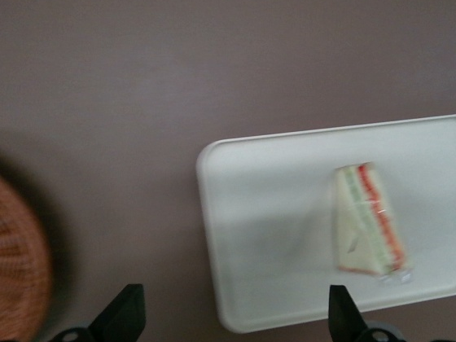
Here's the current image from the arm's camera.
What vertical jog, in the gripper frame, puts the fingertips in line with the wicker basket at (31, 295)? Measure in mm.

down: 94

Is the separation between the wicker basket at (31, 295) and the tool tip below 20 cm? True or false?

false

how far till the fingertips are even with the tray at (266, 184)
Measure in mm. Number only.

252

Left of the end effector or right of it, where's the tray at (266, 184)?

right

